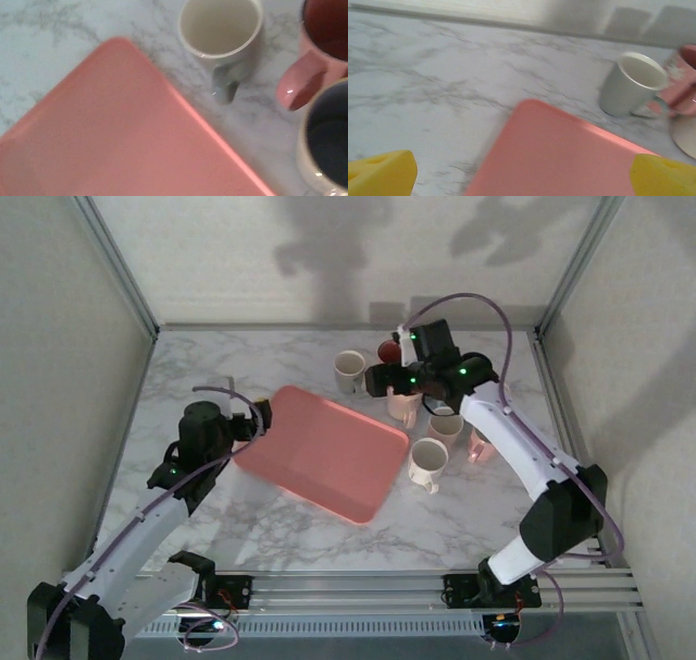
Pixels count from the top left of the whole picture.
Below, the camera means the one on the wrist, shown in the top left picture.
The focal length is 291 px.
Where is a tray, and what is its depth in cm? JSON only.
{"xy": [148, 174], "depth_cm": 34.5}
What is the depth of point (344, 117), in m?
0.29
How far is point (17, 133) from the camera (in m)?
0.41
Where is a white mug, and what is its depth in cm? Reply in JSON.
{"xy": [221, 23], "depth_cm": 31.0}
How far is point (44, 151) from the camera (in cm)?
38.7
